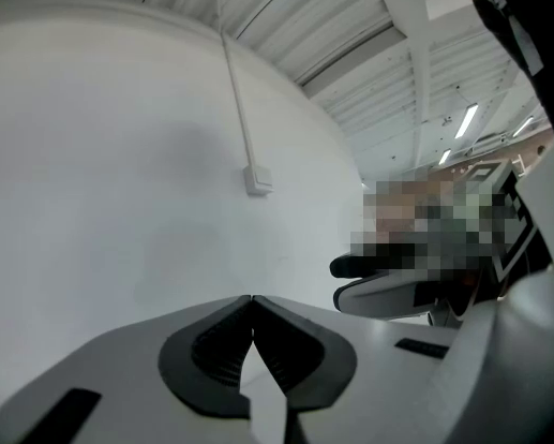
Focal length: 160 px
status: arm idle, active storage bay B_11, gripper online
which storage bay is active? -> The active storage bay is B_11.
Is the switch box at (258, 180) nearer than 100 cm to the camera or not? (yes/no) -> yes
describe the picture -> A tilted wide-angle indoor view past a black gripper shows a mostly bare pale wall, a white ceiling with strip lights, and equipment with a pixelated patch on the right.
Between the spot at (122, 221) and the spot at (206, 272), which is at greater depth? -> The more distant is the spot at (206, 272).
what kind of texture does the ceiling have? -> It has ridged, corrugated-looking panels running in parallel lines.
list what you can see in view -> A black gripper on a grey surface, a pale wall with a small white box and conduit, a ribbed ceiling with lights, and some black and white equipment on the right.
